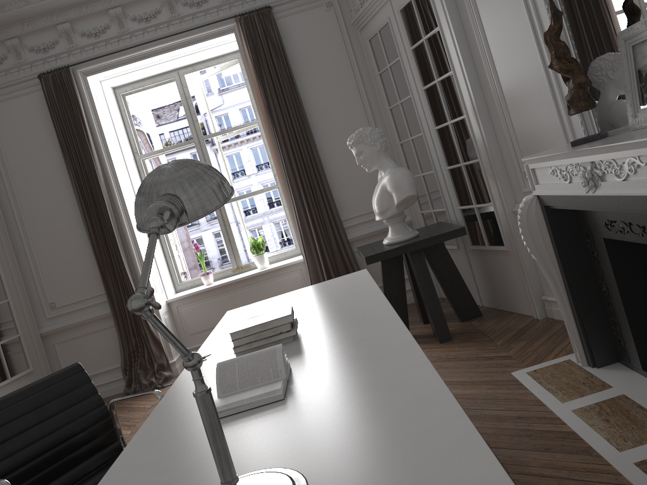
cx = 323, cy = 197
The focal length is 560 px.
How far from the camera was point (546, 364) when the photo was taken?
3094 mm

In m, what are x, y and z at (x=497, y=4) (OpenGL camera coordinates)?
(1.08, 1.20, -3.46)

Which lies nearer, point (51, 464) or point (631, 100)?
point (51, 464)

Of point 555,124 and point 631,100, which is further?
point 555,124

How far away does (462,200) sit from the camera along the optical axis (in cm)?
442

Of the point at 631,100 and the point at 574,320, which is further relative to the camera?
the point at 574,320

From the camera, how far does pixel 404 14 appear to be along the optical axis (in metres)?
4.43

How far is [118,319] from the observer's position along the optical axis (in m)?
5.27

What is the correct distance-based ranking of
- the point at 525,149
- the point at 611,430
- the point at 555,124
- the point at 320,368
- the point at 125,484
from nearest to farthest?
1. the point at 125,484
2. the point at 320,368
3. the point at 611,430
4. the point at 555,124
5. the point at 525,149

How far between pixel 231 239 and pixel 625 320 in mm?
4177

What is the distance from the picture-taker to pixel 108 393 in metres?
5.36

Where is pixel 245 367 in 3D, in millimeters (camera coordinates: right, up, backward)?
(-248, -543, -1776)

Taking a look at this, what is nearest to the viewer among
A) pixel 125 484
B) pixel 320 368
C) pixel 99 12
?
pixel 125 484

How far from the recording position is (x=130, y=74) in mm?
5758

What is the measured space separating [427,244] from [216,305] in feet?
8.77

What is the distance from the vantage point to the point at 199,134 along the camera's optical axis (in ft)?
19.8

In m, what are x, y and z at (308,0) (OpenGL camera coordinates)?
(-0.14, 1.90, -5.39)

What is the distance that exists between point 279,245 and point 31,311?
167 inches

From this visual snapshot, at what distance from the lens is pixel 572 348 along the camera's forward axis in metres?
3.00

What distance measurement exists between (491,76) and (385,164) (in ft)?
3.27

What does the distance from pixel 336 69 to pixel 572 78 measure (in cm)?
309

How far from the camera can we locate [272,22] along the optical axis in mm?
5303

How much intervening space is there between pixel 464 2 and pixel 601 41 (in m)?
1.33
